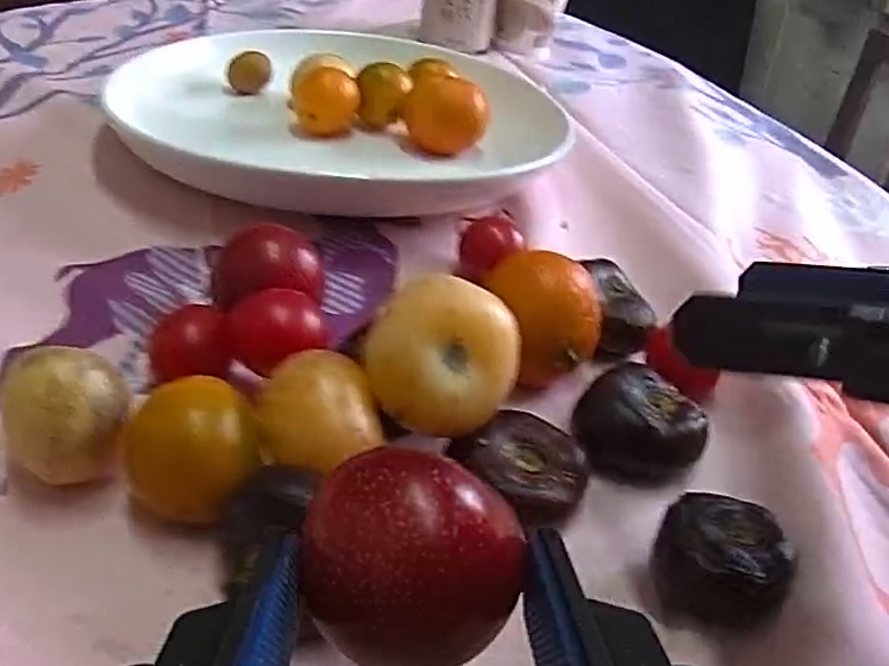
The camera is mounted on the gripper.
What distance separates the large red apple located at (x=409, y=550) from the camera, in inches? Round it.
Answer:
around 4 inches
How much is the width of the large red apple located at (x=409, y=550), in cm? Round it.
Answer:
around 4 centimeters
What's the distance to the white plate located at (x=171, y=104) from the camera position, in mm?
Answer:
around 391 millimeters
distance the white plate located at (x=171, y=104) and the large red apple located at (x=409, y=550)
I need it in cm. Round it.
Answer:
around 36 centimeters
